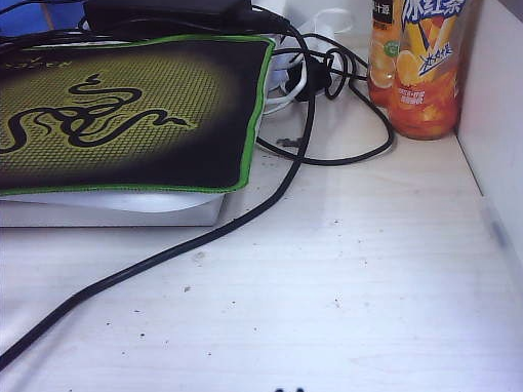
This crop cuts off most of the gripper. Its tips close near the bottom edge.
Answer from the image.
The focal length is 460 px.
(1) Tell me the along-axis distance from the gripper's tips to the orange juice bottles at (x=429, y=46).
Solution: 34.1 centimetres.
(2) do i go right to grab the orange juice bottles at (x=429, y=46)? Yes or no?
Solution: Yes.
